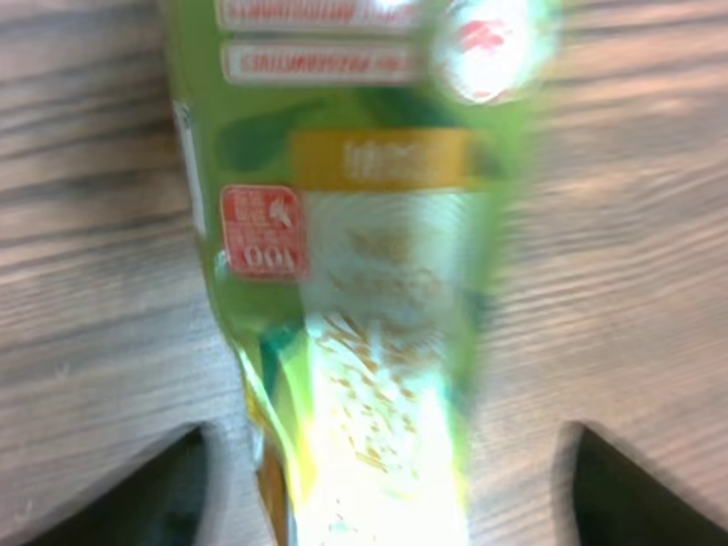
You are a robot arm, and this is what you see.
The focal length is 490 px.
The green packet at pixel (379, 349) to the spot at (294, 169), how far? -> 3.4 cm
If I'm looking through this camera, how far away is the spot at (294, 169)? -> 6.8 cm
When you look at this photo, can you tell me which of the two, the spot at (631, 128) or the green packet at pixel (379, 349), is positioned farther away from the camera that took it? -> the spot at (631, 128)
Which object has the greater depth, the spot at (351, 301) or the spot at (668, 43)? -> the spot at (668, 43)
Camera distance of the spot at (328, 244)? -> 7.3 cm
